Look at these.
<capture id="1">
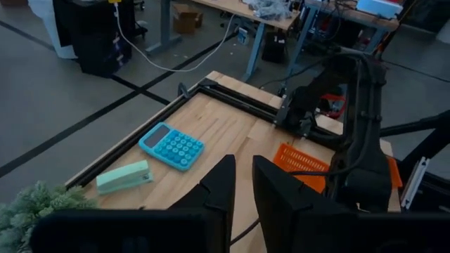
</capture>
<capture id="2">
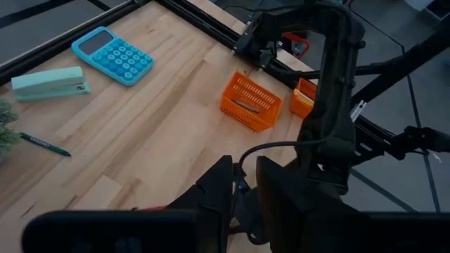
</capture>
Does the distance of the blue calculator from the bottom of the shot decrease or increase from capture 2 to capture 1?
decrease
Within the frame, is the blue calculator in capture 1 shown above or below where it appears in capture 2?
below
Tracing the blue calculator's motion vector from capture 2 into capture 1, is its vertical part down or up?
down
